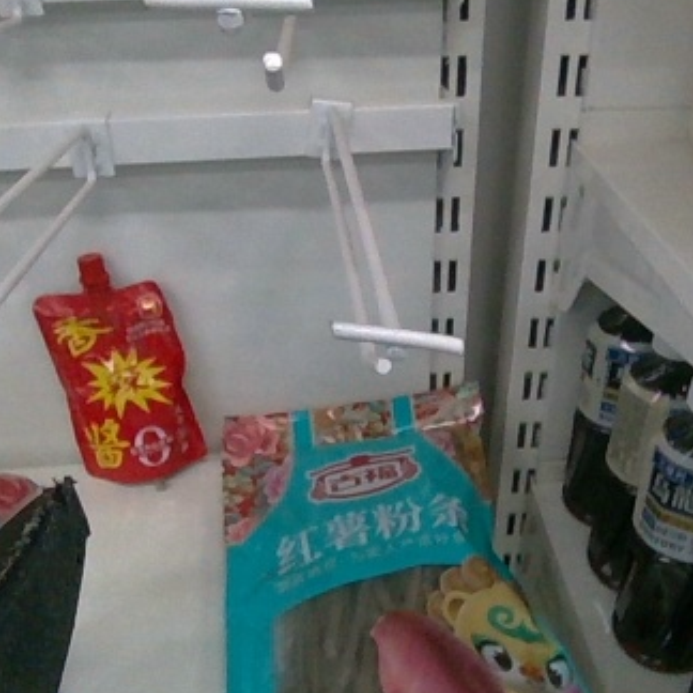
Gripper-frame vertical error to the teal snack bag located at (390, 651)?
12.0 in down.
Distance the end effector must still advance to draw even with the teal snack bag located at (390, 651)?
About 9.2 in.
